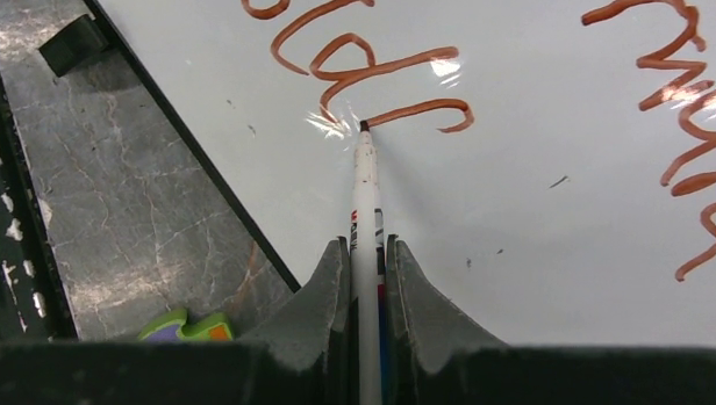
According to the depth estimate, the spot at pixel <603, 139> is 15.7 centimeters from the camera.
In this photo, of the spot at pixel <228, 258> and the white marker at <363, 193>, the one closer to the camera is the white marker at <363, 193>.
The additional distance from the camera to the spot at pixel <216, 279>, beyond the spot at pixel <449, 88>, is 7.7 centimeters.
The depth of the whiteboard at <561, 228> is 17.5 centimeters.
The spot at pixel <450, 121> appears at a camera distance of 17.2 centimeters.
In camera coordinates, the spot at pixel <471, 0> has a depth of 15.3 centimeters.
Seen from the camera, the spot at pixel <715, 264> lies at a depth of 16.2 centimeters.
